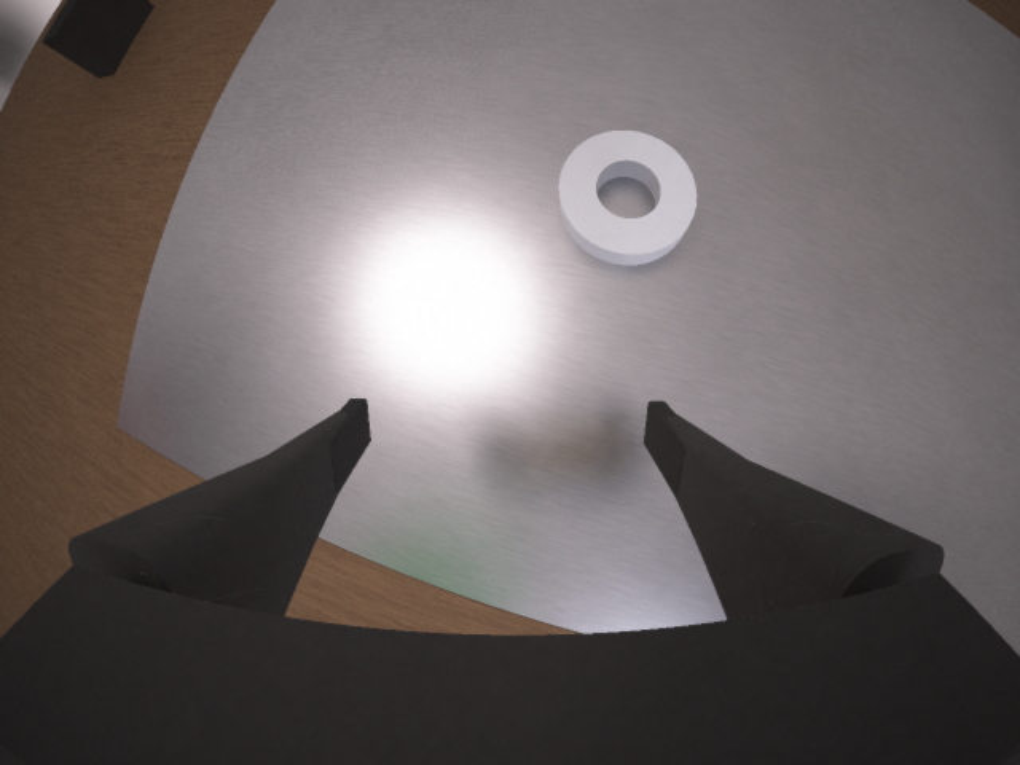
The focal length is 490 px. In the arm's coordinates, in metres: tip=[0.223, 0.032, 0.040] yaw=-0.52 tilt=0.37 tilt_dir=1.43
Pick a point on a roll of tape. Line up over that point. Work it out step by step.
Roll of tape: at (643, 168)
Spot straight below the gripper: (532, 414)
Error right in the image ≈ 0.056 m
Error up in the image ≈ 0.123 m
Image right, in the arm's axes = (cos(yaw), sin(yaw)) = (cos(-0.52), sin(-0.52)) = (0.868, -0.497)
Image up, in the arm's axes = (-sin(yaw), cos(yaw)) = (0.497, 0.868)
Move = error right × image right + error up × image up = 0.056 × (0.868, -0.497) + 0.123 × (0.497, 0.868) = (0.110, 0.079) m
New position = tip + move = (0.223, 0.032) + (0.110, 0.079) = (0.333, 0.111) m
Distance to move = √(0.110² + 0.079²) = 0.135 m
Lined up before the move (within 0.02 m)? 0.135 ≥ 0.02, so no
